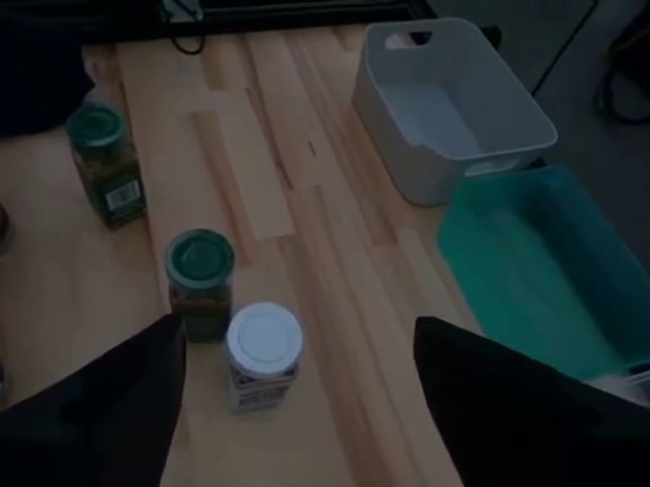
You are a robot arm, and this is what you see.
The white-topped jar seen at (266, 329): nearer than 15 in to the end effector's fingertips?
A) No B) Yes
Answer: B
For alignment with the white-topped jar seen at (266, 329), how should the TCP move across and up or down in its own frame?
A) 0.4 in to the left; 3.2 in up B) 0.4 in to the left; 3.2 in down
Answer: B
